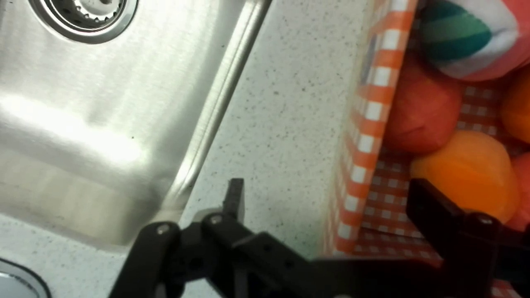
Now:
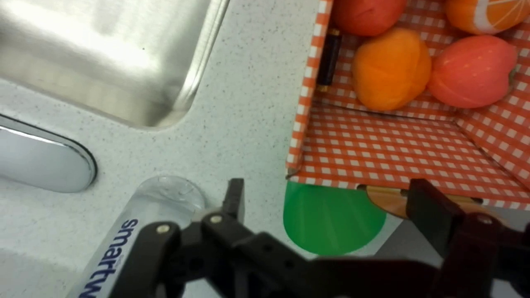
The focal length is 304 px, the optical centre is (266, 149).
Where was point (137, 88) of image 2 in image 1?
[122, 182]
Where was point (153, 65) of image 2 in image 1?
[143, 155]
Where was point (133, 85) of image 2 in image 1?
[118, 178]
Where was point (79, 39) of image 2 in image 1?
[61, 128]
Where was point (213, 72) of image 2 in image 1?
[207, 183]
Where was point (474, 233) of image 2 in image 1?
on the gripper
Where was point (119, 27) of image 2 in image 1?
[107, 116]
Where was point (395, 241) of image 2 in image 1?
out of view
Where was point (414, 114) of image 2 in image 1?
hidden
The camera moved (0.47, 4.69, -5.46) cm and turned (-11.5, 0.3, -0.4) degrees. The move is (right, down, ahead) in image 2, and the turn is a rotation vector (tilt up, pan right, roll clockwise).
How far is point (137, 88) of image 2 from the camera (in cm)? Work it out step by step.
Same point in image 1: (122, 182)
Lens distortion: small
Corrected for the turn = (122, 182) rotated by (11.5, -0.3, 0.4) degrees = (120, 120)
Disparity in y = 120 - 88 = 32 px
Pixels from centre = 120 - 149 = -29 px
Depth = (focal length × move down - pixels from centre × move ahead) / disparity = (304 × 4.69 - (-29) × (-5.46)) / 32 = (1425.76 - 158.34) / 32 = 1267.42 / 32 = 39.6 cm
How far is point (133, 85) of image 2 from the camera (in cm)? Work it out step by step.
Same point in image 1: (118, 178)
Lens distortion: small
Corrected for the turn = (118, 178) rotated by (11.5, -0.3, 0.4) degrees = (116, 116)
Disparity in y = 116 - 85 = 31 px
Pixels from centre = 116 - 149 = -33 px
Depth = (focal length × move down - pixels from centre × move ahead) / disparity = (304 × 4.69 - (-33) × (-5.46)) / 31 = (1425.76 - 180.18) / 31 = 1245.58 / 31 = 40.2 cm
